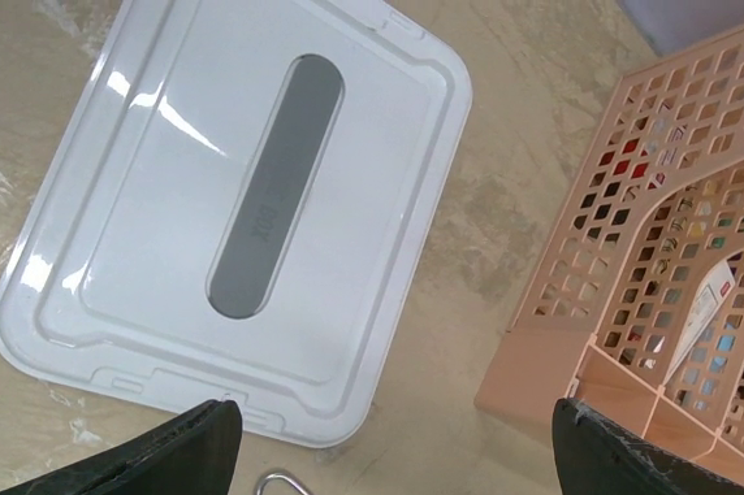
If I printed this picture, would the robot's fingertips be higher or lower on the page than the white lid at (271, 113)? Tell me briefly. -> In the picture, the robot's fingertips appear lower than the white lid at (271, 113).
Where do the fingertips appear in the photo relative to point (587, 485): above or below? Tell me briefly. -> In the photo, the fingertips are above point (587, 485).
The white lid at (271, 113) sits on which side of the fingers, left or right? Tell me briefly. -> Easy: left.
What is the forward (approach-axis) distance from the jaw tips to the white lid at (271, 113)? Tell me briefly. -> 0.233 meters or so.
